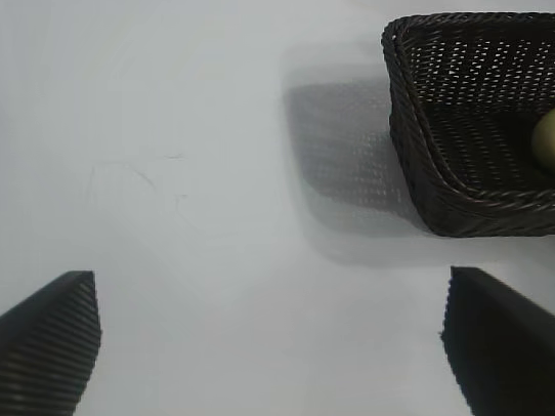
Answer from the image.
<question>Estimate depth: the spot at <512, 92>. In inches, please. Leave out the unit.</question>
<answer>20.1</answer>
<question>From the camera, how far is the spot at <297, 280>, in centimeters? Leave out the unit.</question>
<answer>39.9</answer>
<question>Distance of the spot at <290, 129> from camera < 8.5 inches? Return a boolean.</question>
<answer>false</answer>
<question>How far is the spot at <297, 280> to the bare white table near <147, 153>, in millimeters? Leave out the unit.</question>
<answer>178</answer>
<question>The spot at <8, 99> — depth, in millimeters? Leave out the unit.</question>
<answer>491</answer>
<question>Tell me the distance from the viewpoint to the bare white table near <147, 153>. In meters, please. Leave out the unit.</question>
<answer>0.466</answer>
